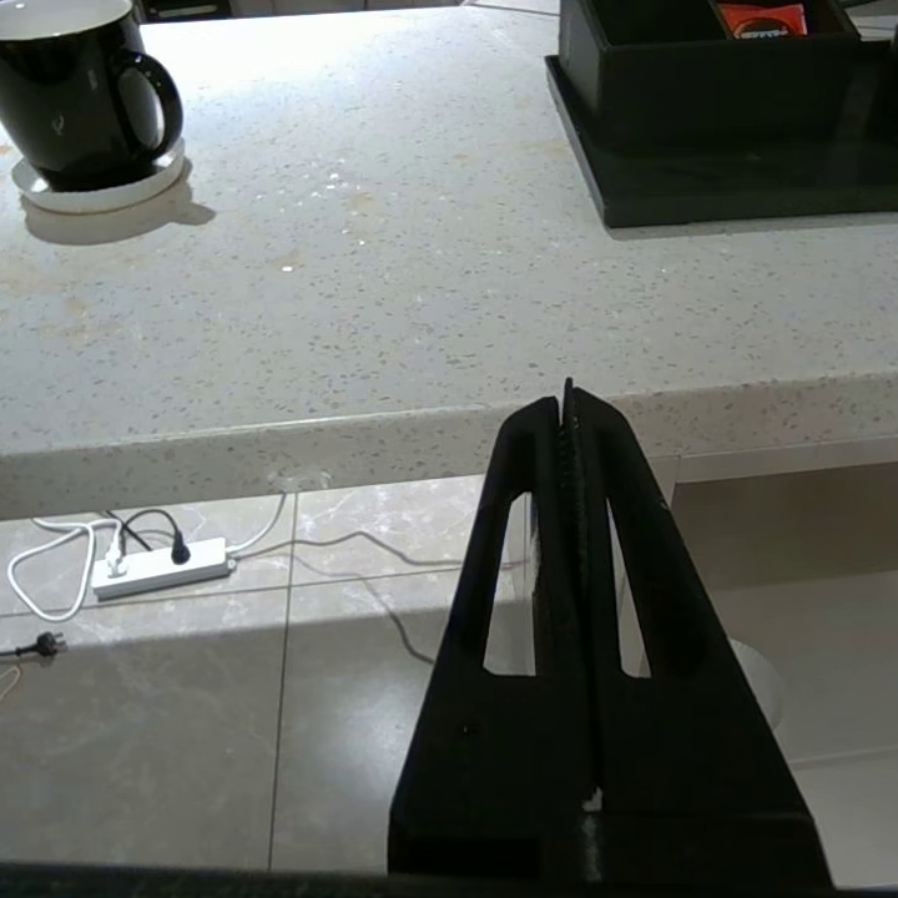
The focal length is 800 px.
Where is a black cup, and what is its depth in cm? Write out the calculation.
Location: (57, 87)
Edge pixels: (4, 128), (160, 63)
Size in the image = sqrt((160 - 4)**2 + (128 - 63)**2) = 169 px
Real size ~ 9.5 cm
Depth = focal length * real size / size in the image = 800 * 9.5 / 169 = 45.0 cm
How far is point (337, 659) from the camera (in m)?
1.242
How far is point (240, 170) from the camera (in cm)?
50.5
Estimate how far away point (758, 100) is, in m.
0.486
